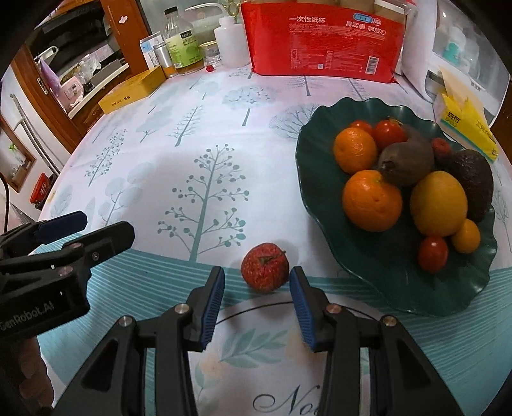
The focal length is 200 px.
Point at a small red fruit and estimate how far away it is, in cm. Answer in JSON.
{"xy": [265, 268], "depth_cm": 10.8}
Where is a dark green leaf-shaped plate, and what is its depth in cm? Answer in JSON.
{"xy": [392, 272], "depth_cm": 10.7}
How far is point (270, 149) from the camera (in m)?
0.18
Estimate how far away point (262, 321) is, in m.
0.12
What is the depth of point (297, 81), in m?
0.26
